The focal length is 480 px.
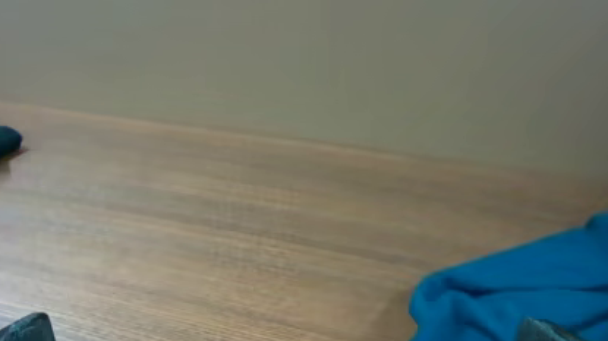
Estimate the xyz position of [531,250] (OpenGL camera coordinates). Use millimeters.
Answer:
(199, -71, -420)

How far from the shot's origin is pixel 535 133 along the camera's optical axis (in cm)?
57.5

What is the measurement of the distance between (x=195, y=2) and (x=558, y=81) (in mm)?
444

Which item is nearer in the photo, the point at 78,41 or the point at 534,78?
the point at 534,78

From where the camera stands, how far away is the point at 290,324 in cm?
34.9

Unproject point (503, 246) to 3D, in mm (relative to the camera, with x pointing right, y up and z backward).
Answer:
(188, -72, -451)

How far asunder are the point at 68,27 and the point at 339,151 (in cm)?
41.5

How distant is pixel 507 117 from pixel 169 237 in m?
0.413

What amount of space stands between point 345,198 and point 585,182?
302 millimetres

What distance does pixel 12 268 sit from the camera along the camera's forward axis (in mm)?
386

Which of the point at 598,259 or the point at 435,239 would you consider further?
the point at 435,239

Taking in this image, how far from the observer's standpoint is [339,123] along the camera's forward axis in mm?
627

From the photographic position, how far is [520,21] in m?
0.520

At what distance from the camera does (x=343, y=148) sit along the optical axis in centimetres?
62.7

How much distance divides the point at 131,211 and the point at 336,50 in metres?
0.305

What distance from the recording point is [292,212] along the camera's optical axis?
19.09 inches

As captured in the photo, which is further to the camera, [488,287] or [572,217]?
[572,217]

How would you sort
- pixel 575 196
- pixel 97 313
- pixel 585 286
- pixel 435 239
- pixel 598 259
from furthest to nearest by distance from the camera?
pixel 575 196
pixel 435 239
pixel 598 259
pixel 585 286
pixel 97 313

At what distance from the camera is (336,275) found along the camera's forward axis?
401 millimetres

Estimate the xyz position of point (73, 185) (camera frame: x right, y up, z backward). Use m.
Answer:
(-0.251, -0.016, -0.513)

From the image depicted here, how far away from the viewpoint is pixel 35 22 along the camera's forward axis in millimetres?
662

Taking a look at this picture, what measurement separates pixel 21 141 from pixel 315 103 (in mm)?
373

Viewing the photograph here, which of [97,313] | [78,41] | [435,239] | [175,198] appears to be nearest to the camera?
[97,313]
